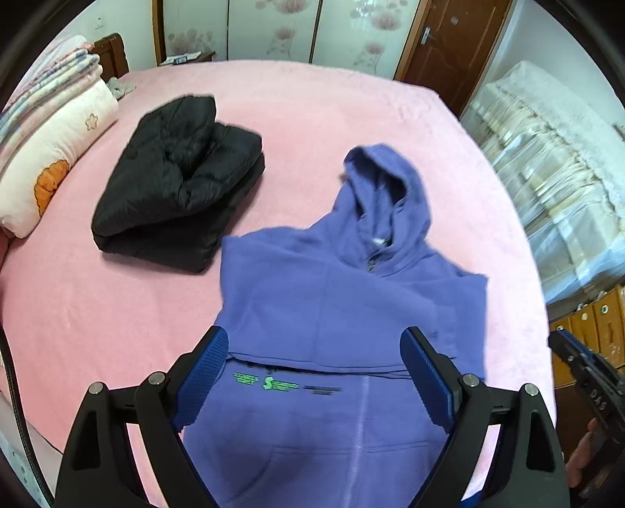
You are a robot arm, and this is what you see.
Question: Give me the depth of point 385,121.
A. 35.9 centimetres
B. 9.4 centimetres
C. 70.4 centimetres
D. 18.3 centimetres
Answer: C

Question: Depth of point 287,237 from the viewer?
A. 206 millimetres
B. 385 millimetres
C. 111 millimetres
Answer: B

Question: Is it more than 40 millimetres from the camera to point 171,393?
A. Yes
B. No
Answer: A

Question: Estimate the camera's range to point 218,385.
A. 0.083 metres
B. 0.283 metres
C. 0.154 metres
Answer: B

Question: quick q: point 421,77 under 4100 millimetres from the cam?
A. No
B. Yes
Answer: B

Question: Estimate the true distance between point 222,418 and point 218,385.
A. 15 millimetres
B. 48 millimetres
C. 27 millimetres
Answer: B

